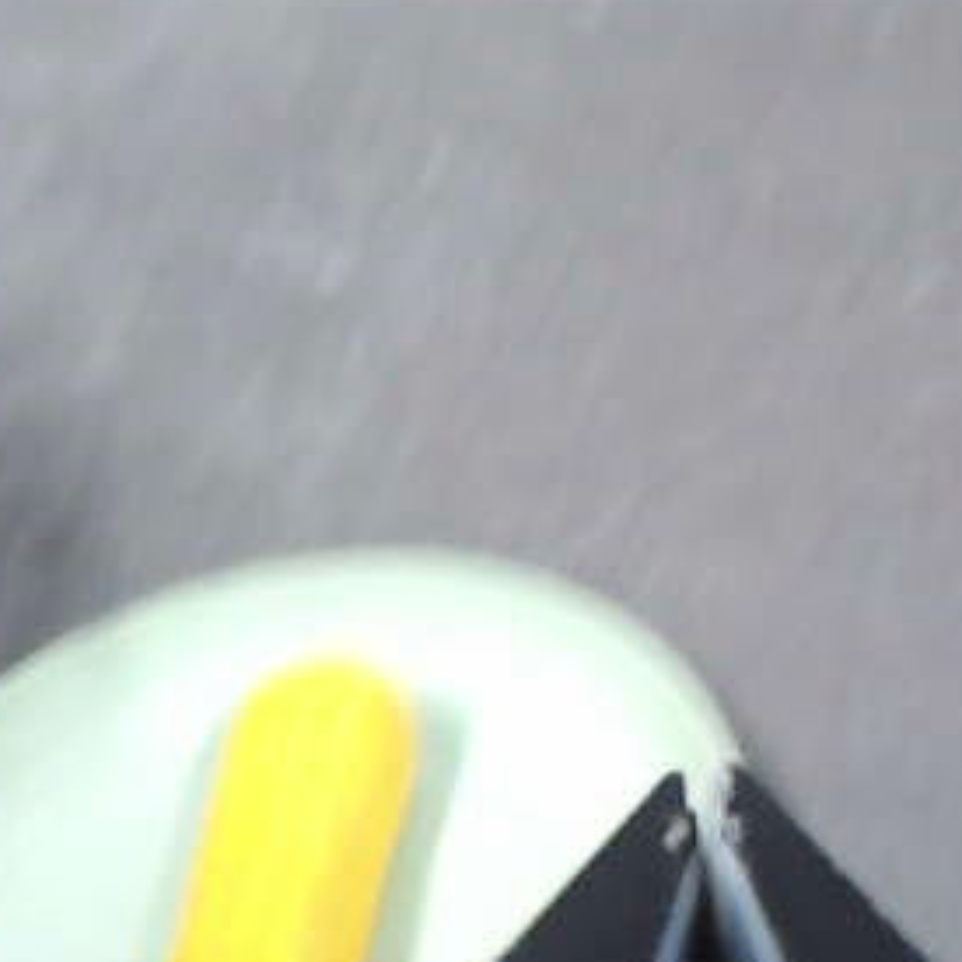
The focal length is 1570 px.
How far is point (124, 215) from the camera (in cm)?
62.2
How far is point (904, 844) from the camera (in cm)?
36.2
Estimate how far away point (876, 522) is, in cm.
45.2
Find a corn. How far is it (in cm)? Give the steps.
Pixel: (316, 757)
Opposite edges: (194, 874), (377, 919)
Size in the image = sqrt((377 - 194)**2 + (919 - 874)**2) = 188 px
Physical size ~ 3.8 cm
Distance from the camera = focal length * physical size / size in the image = 1570 * 3.8 / 188 = 31.7 cm
